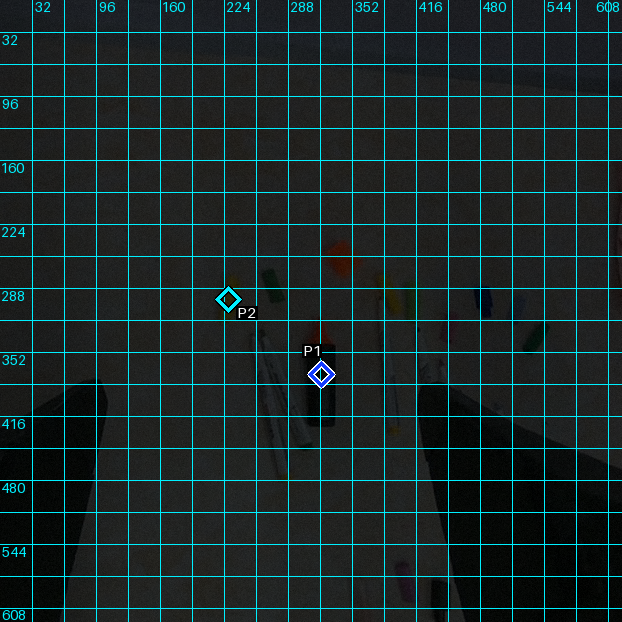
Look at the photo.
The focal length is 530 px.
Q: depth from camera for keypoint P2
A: ~47 cm
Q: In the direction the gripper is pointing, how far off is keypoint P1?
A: ~19 cm
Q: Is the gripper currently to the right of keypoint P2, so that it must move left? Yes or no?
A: yes
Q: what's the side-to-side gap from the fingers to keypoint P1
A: right by 5 cm
